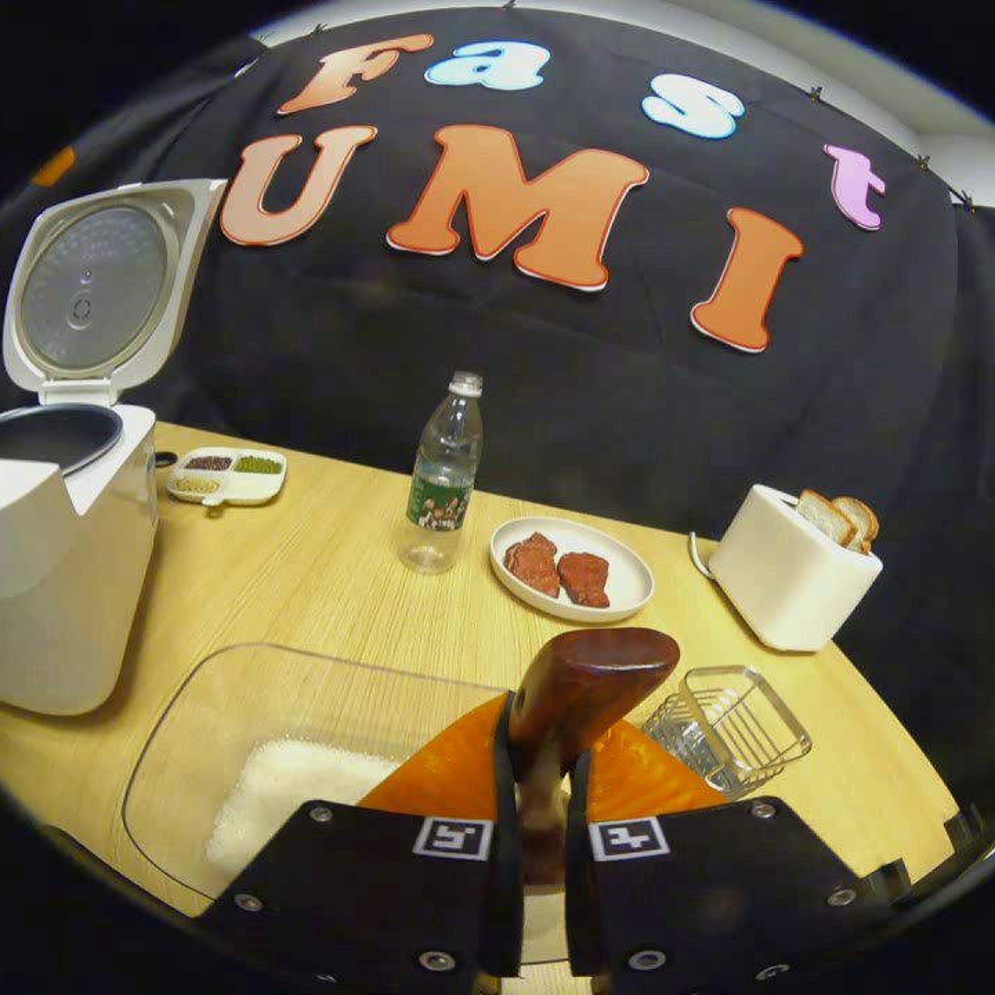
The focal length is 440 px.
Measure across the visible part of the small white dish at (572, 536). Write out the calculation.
Real span ~ 20.4 cm
Edge pixels: (490, 538), (647, 601)
Span in pixels = sqrt((647 - 490)**2 + (601 - 538)**2) = 169 px
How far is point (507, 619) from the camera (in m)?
0.42
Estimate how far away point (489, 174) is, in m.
0.51
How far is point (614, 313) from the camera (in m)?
0.64
